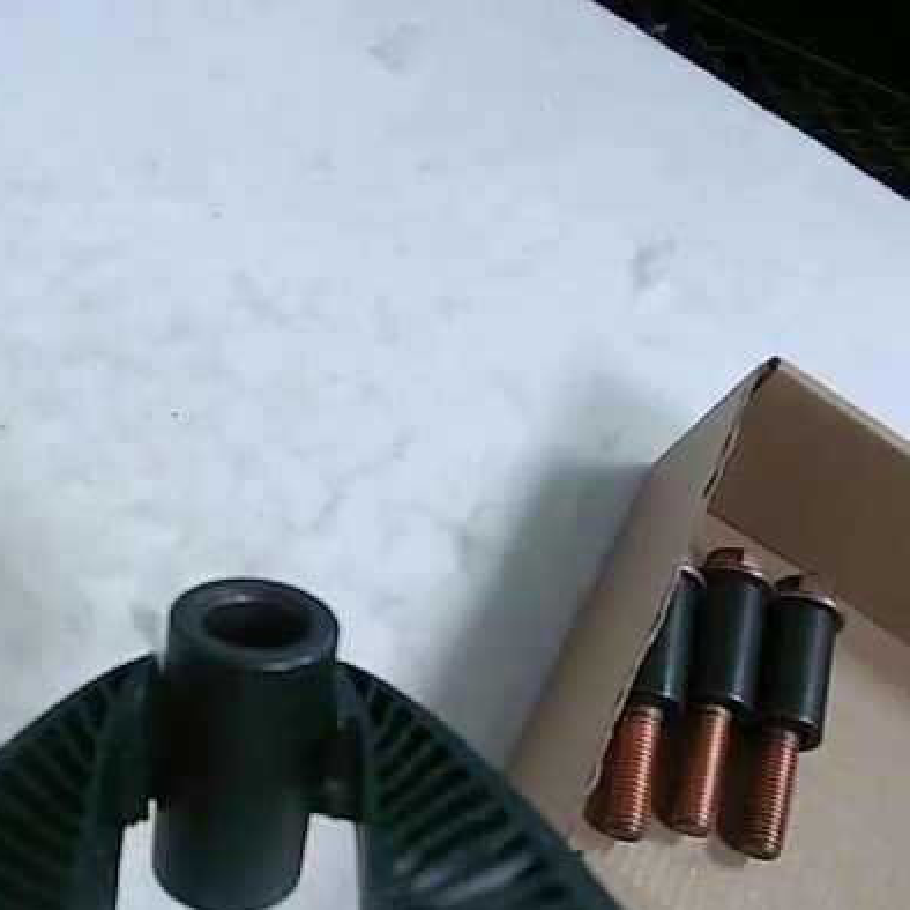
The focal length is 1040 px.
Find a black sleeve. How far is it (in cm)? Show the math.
Pixel: (245, 742)
Edge pixels: (153, 747), (338, 747)
Apparent size = 338 - 153 = 185 px
Actual size ≈ 2.2 cm
Distance = focal length * actual size / apparent size = 1040 * 2.2 / 185 = 12.4 cm
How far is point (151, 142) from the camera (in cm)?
29.8
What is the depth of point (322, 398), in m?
0.268
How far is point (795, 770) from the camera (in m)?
0.238
